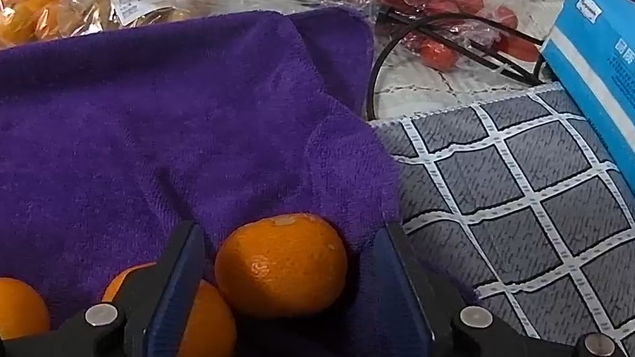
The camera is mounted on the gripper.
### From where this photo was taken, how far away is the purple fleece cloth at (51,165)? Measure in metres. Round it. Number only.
0.19

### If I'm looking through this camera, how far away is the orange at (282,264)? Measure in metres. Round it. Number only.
0.12

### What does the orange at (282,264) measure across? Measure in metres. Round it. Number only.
0.04

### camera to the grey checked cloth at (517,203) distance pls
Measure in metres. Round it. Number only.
0.18

